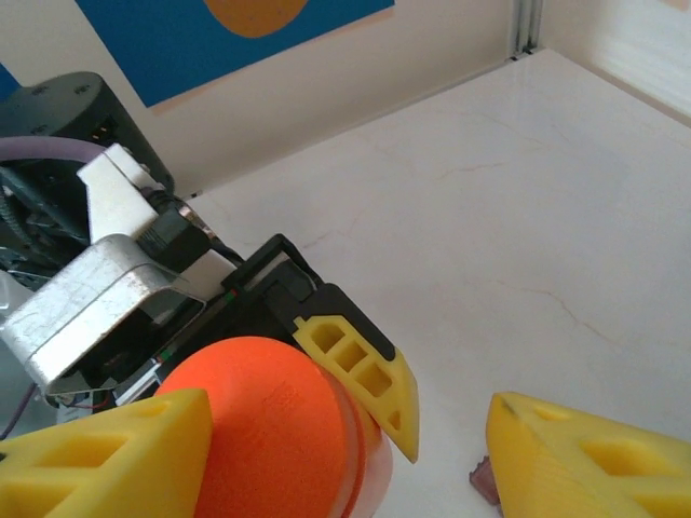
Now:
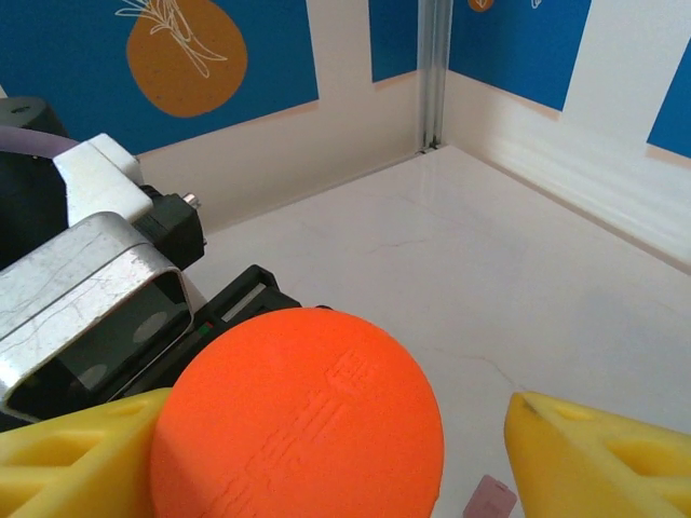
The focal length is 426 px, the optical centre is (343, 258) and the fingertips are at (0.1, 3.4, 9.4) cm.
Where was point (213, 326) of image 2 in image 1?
[237, 294]
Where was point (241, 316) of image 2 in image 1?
[259, 288]
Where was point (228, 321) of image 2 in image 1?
[248, 291]
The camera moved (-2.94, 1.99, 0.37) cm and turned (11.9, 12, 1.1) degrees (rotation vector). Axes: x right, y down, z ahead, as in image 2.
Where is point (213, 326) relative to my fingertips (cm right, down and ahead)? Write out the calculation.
In image 1: (237, 294)
Lens distortion: small
Corrected for the turn = (237, 294) rotated by (-11.9, -12, -1.1) degrees = (130, 397)
Disparity in x = 130 - 213 = -83 px
Pixels from centre = 130 - 343 = -213 px
Depth = (focal length × move right - pixels from centre × move ahead) / disparity = (426 × (-2.94) - (-213) × 0.37) / (-83) = (-1252.44 - (-78.81)) / (-83) = -1173.63 / (-83) = 14.1 cm
Right of the camera = (x - centre x) × depth / focal length = (213 - 343) × 14.1 / 426 = -4.3 cm
Down from the camera = (y - centre y) × depth / focal length = (326 - 258) × 14.1 / 426 = 2.3 cm
From the fingertips = (right, down, depth) - fingertips = (-4.3, 2.3, 14.1) - (0.1, 3.4, 9.4) = (-4.4, -1.1, 4.7) cm
Is that point where the fingertips would close? no
